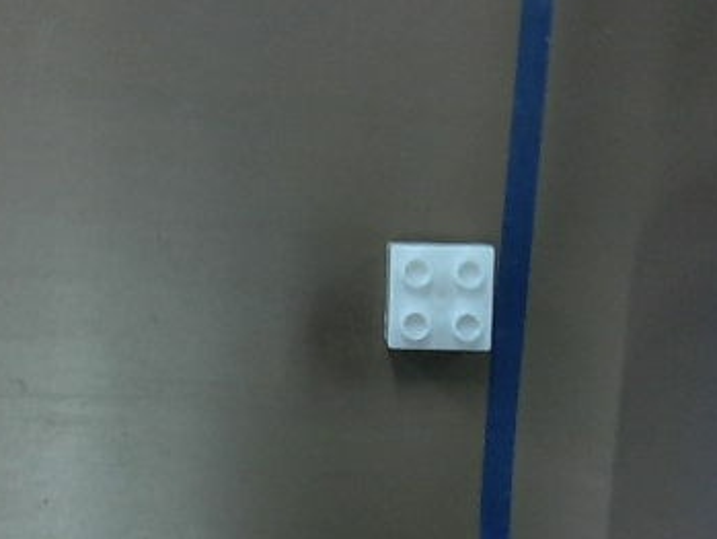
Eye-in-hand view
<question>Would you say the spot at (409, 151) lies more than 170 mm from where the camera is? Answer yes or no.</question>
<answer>Yes.</answer>
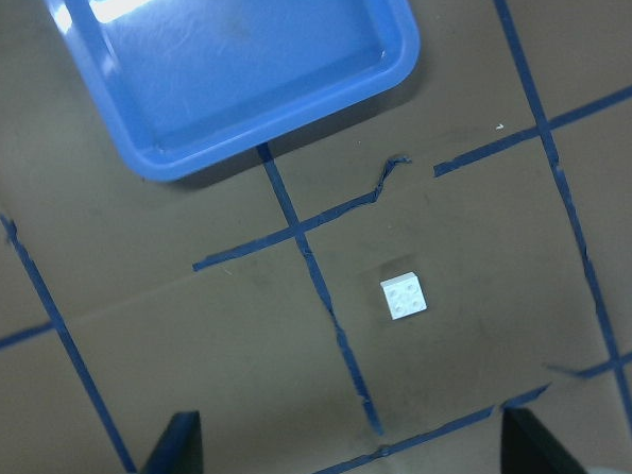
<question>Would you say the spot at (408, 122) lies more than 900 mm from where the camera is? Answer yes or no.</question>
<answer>No.</answer>
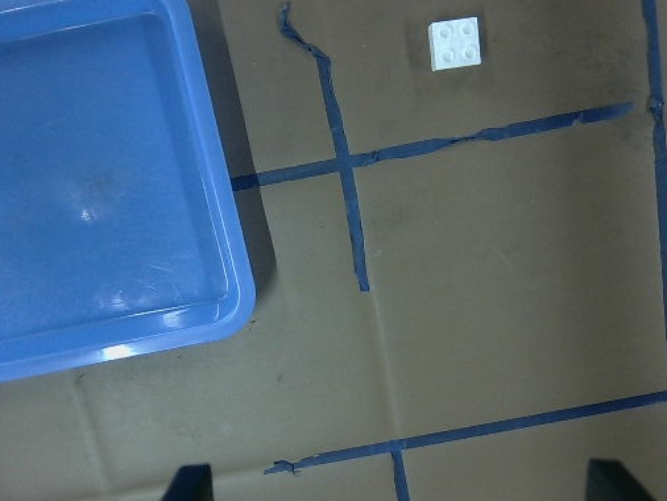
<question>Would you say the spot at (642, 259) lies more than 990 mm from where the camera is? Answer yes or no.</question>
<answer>No.</answer>
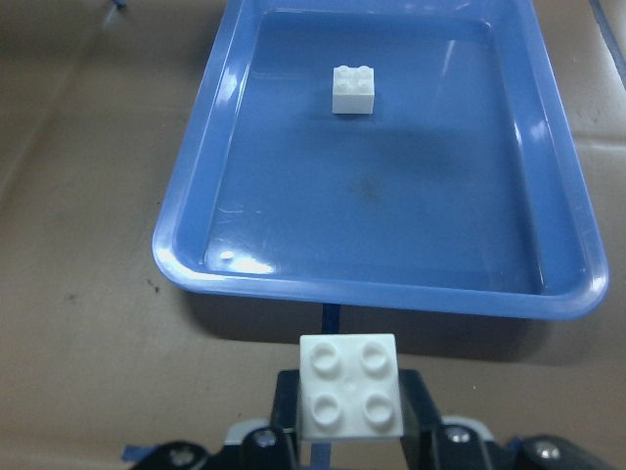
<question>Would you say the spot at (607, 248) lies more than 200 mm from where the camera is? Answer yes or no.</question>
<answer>Yes.</answer>
